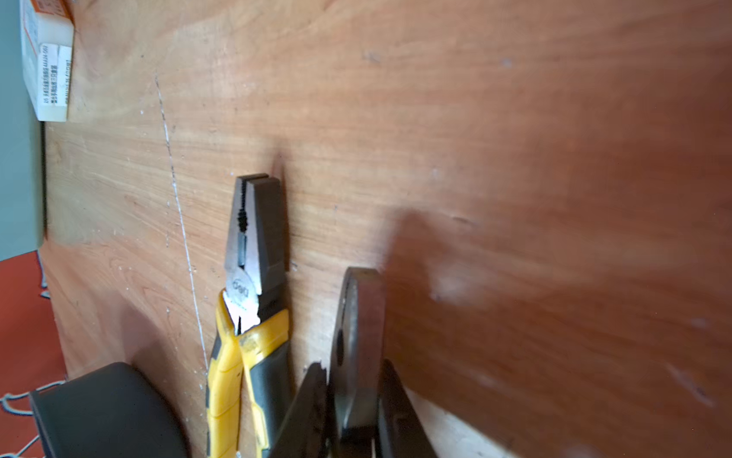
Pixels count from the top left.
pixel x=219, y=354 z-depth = 13.6 cm.
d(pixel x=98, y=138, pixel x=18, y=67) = 13.2 cm.
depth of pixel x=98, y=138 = 21.7 cm.
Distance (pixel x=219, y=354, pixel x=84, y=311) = 38.9 cm.
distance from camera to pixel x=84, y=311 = 37.1 cm.
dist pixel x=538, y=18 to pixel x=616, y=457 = 9.2 cm.
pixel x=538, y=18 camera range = 6.0 cm.
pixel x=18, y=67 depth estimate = 24.2 cm.
